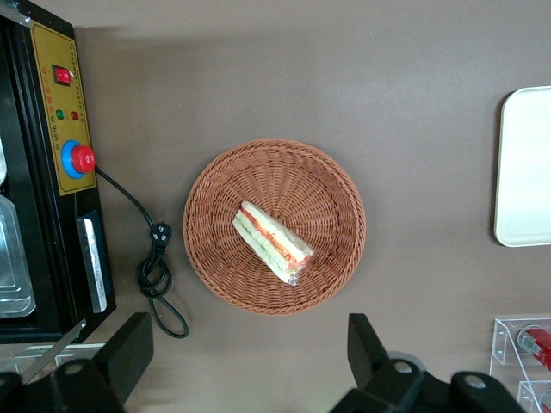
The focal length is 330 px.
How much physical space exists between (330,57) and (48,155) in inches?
17.01

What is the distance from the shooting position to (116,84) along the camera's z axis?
0.540 m

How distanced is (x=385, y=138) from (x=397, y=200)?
107 mm

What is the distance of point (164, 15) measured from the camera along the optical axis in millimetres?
518

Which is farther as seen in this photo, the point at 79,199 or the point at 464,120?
the point at 464,120

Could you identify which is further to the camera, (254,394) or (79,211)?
(254,394)

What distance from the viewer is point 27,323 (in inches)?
19.65

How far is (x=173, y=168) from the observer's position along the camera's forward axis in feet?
1.864

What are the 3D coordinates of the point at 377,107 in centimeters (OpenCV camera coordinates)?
(16.2, -16.9, 54.1)

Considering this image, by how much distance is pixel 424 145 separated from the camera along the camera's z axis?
0.554 meters

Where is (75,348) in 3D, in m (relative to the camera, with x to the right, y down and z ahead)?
(-0.386, 0.263, 0.631)

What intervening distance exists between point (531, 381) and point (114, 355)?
31.79 inches

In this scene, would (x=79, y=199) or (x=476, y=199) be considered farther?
(x=476, y=199)

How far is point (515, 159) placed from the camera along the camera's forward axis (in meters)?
0.553

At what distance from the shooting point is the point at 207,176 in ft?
1.685

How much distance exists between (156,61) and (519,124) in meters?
0.598

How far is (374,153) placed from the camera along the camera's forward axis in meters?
0.558

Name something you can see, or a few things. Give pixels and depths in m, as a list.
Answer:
- sandwich [275,243]: 0.493 m
- tray [527,168]: 0.556 m
- basket [224,257]: 0.588 m
